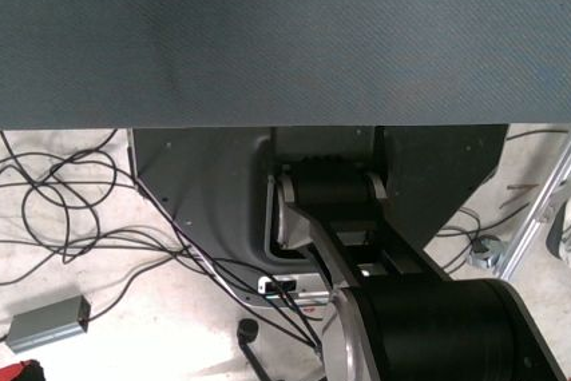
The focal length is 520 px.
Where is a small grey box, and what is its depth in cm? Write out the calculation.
Position in the image: (47, 324)
Endpoints: (6, 337), (90, 310)
Size in pixels = sqrt((90 - 6)^2 + (337 - 310)^2) = 88 px
True size: about 22.6 cm
Distance = focal length * true size / size in pixels = 520 * 22.6 / 88 = 133.5 cm
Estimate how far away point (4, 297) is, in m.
1.332
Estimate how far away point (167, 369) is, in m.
1.579
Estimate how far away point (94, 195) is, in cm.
117.4
